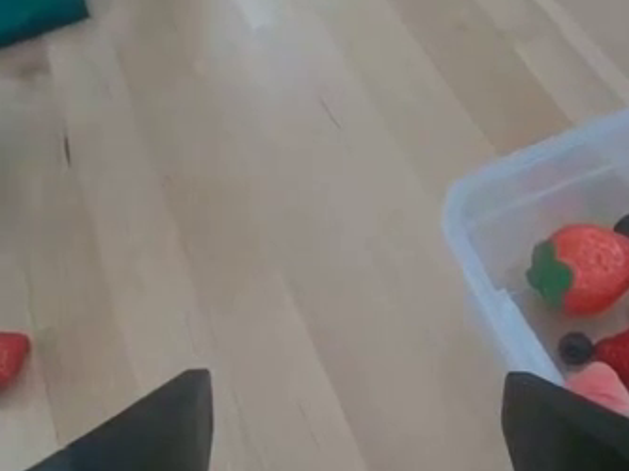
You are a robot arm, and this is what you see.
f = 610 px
### How far is the fingertip position from the red strawberry at pixel (586, 262)?
20.6cm

### Please report the left/right offset of the dark berry at pixel (579, 351) from the gripper.
11.8cm to the right

### How much approach distance remains between the fingertips and the dark berry at pixel (579, 351)?
17.0cm

